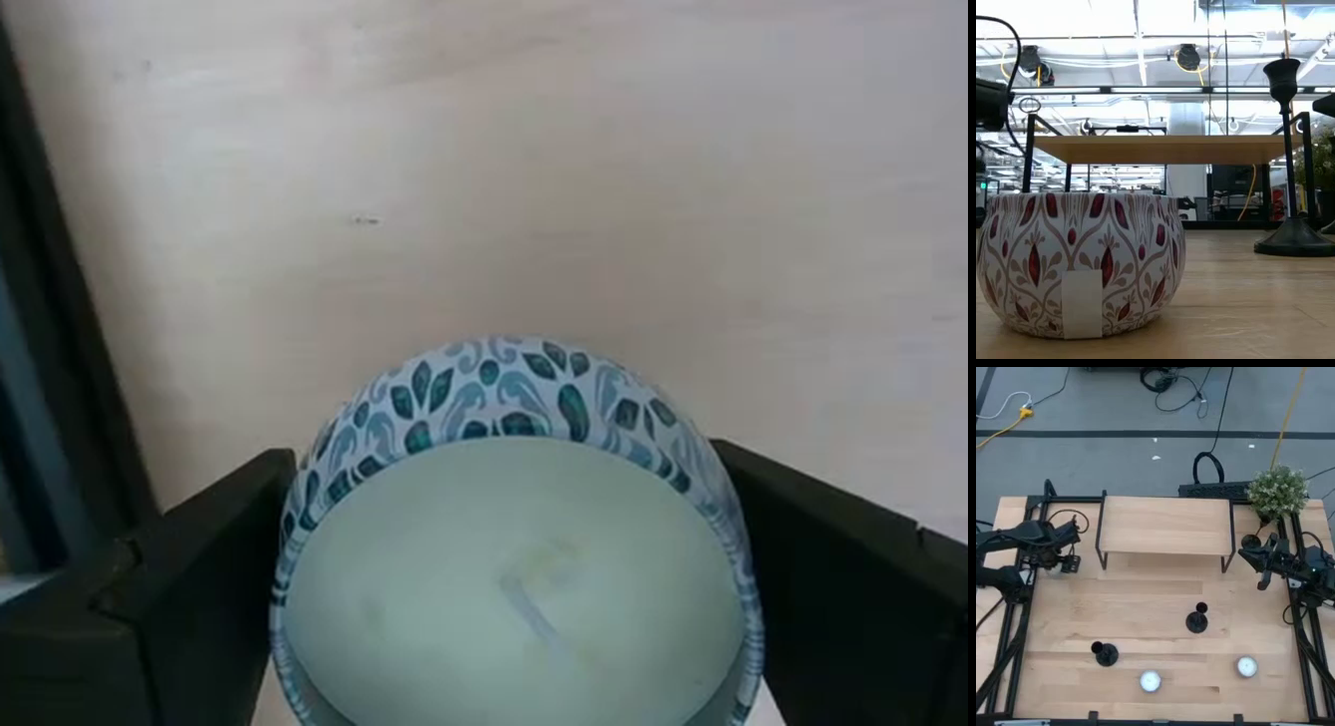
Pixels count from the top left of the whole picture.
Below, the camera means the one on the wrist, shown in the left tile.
[request] Current distance from fingertips to the round candle tin at (510, 546)? I need it in inches.
[reply] 1.2 inches
